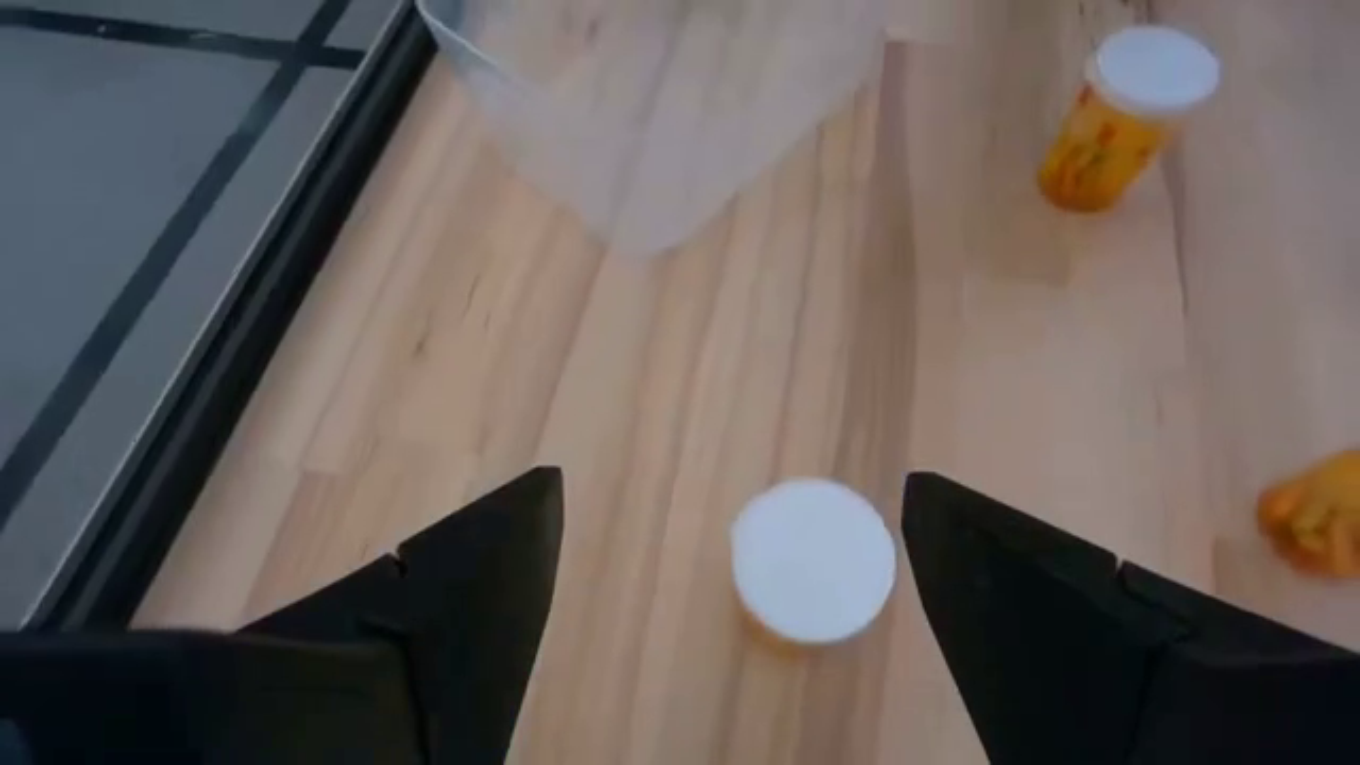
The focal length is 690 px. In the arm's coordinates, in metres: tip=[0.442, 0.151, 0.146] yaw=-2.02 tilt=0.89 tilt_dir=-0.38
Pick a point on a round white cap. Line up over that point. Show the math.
Round white cap: pixel (814, 551)
Going straight down, the gripper lands at: (749, 625)
Gap right in the picture: about 0.019 m
Gap up in the picture: about 0.019 m
Picture right, in the arm's axes = (cos(yaw), sin(yaw)) = (cos(-2.02), sin(-2.02)) = (-0.434, -0.901)
Picture up, in the arm's axes = (-sin(yaw), cos(yaw)) = (0.901, -0.434)
Move = gap right * picture right + gap up * picture up = 0.019 * (-0.434, -0.901) + 0.019 * (0.901, -0.434) = (0.009, -0.025) m
Target = tip + move = (0.442, 0.151) + (0.009, -0.025) = (0.451, 0.126) m
Distance to move = sqrt(0.009^2 + (-0.025)^2) = 0.027 m
Lined up before the move (within 0.02 m)? 0.027 >= 0.02, so no
